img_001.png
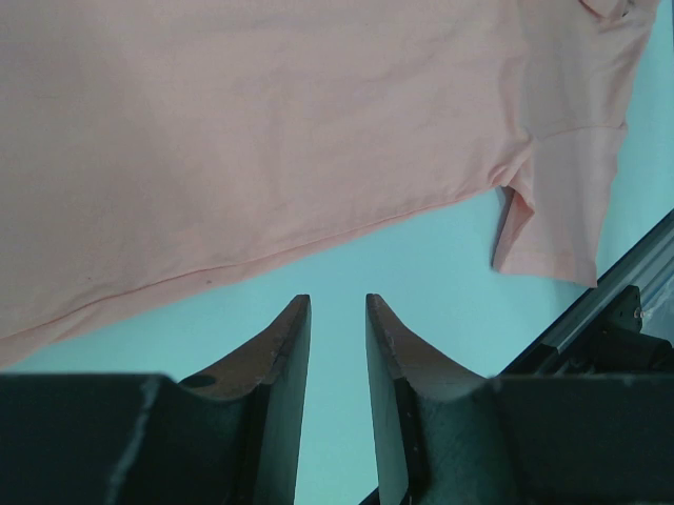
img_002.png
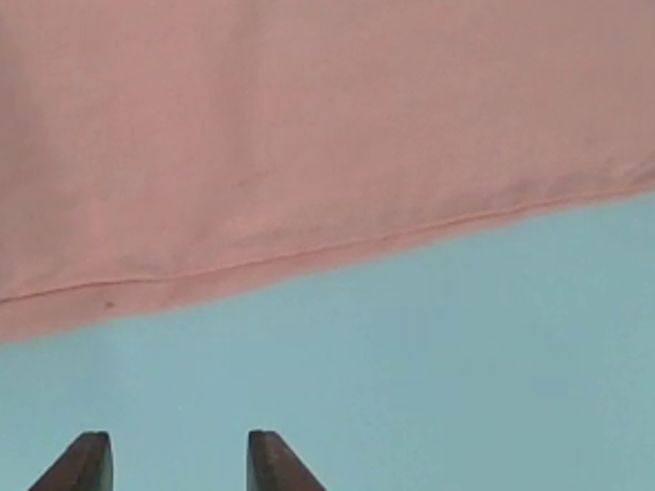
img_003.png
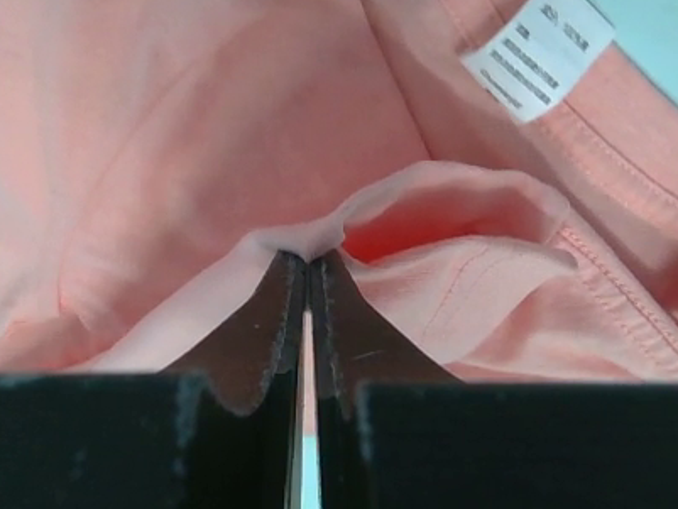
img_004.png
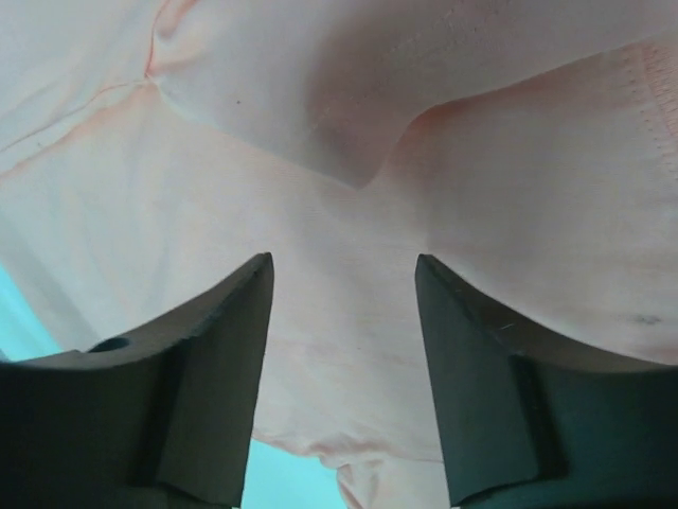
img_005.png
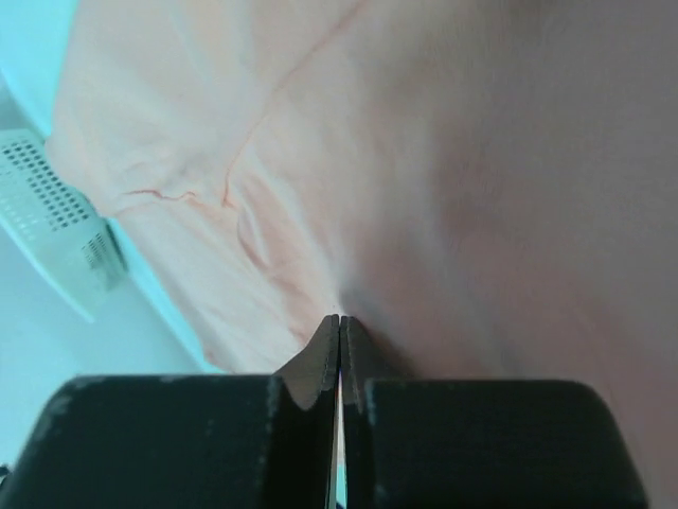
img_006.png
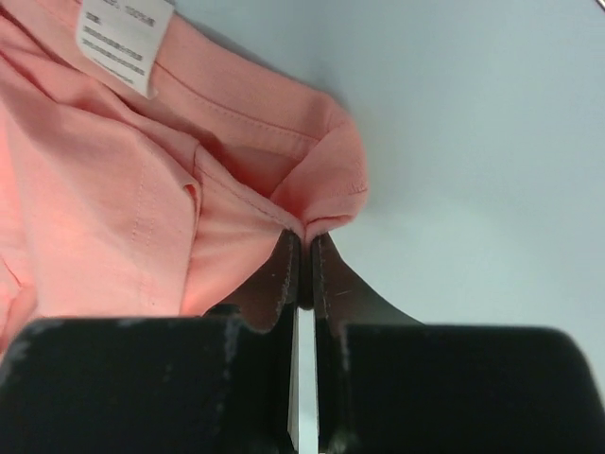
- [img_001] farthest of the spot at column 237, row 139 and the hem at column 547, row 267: the hem at column 547, row 267
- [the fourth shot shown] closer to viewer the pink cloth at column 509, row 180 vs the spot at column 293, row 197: the pink cloth at column 509, row 180
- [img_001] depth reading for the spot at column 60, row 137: 7.3 in
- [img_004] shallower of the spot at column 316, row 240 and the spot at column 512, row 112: the spot at column 512, row 112
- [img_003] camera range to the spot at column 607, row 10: 6.0 in
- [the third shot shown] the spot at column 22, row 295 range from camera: 11.4 in
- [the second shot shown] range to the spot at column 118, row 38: 10.4 in
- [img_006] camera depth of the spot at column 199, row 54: 5.5 in
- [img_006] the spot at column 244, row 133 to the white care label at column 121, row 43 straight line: 2.3 in
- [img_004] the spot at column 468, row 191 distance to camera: 5.7 in
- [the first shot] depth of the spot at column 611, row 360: 17.8 in
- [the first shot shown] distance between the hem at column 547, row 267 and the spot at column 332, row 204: 10.3 in
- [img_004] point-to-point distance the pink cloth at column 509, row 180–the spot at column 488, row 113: 0.9 in
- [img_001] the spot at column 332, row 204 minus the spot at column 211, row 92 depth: 2.0 in
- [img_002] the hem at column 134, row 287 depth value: 10.7 in
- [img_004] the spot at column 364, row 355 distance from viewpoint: 7.9 in
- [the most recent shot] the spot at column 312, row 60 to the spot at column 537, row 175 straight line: 3.4 in
